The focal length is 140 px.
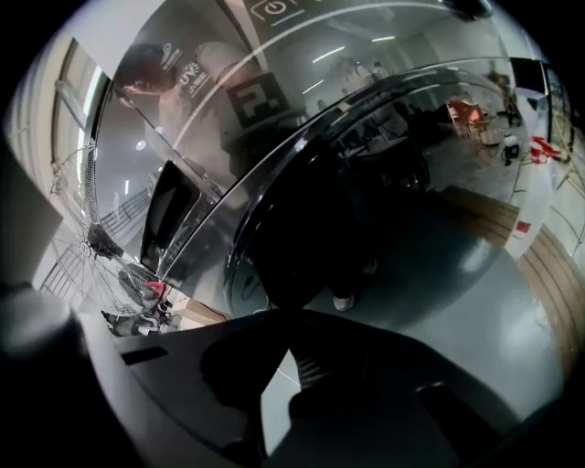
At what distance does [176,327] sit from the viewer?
1771mm

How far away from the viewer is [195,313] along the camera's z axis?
77.6 cm

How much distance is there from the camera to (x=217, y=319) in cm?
86.0
